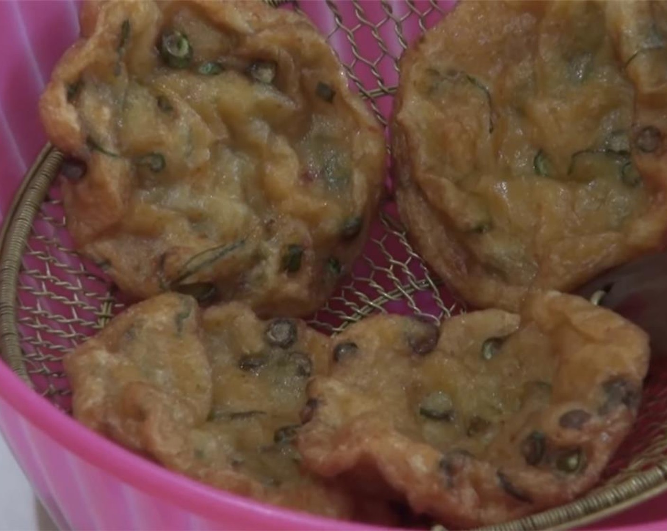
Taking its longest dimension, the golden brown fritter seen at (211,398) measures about 78 millimeters.
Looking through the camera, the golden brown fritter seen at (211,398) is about 330 millimeters away.
